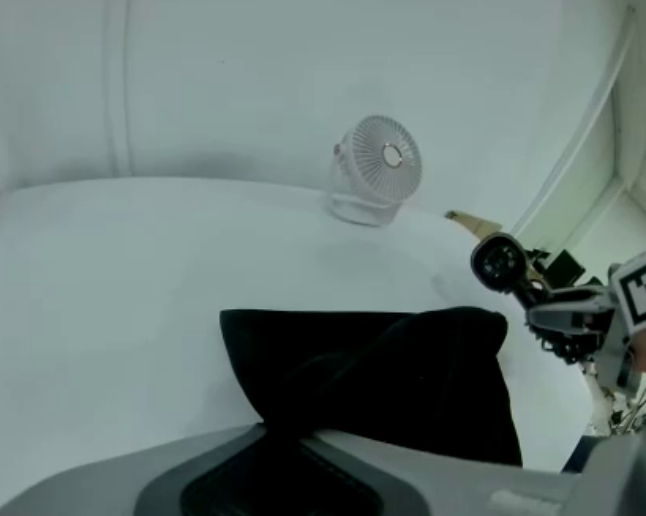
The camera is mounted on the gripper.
> quick check: the surface at [468, 265] or the surface at [193, 297] closer to cam? Return JSON.
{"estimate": "surface at [193, 297]"}
> Find the real distance, not the image one, between the surface at [218, 95] and the surface at [468, 265]. Answer in centimetres. Return JSON.
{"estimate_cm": 58.4}
> Quick one: depth of the surface at [272, 216] in centimetres? Return JSON.
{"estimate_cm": 36.5}
> Find the distance between the surface at [266, 287] and the surface at [131, 139]. Answer in centimetres. Return JSON.
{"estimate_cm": 40.2}
> Where along the depth axis is the surface at [218, 95], counting from the camera in centimetres? Return JSON.
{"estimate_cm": 38.8}
> Tell me the distance from the viewpoint to the surface at [131, 139]. Answer in centimetres. Return JSON.
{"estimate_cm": 35.0}
